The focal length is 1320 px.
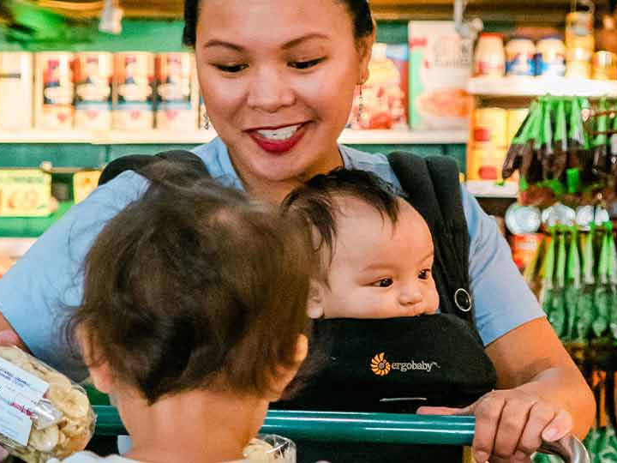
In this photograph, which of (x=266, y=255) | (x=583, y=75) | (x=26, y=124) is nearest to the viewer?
(x=266, y=255)

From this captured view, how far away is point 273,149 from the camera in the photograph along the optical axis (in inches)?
59.3

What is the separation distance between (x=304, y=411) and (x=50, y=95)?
4171mm

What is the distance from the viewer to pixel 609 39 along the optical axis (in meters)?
4.63

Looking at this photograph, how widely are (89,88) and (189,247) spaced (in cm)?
431

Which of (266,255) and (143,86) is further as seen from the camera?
(143,86)

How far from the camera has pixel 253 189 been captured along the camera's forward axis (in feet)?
5.18

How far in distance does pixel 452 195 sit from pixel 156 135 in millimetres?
3590

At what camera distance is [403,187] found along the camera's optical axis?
1.61 metres

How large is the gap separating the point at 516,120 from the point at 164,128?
1.37m

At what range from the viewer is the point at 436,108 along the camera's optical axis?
491cm

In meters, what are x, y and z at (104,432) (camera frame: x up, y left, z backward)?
(-0.20, 0.20, -1.33)

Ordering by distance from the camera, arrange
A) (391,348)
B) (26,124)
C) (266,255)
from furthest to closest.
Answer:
(26,124)
(391,348)
(266,255)

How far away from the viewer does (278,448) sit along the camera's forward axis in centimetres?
110

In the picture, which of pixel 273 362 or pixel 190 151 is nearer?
pixel 273 362

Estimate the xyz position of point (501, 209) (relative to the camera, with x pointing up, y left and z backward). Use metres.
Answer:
(0.08, -0.70, -4.79)

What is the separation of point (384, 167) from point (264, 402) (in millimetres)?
632

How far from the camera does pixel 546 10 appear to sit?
497 cm

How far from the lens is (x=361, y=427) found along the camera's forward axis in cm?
123

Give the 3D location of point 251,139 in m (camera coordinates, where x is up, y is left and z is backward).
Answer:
(0.10, 0.06, -1.50)

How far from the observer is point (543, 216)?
3.26 meters

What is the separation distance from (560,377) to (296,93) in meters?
0.44

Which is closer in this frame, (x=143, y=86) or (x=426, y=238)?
(x=426, y=238)
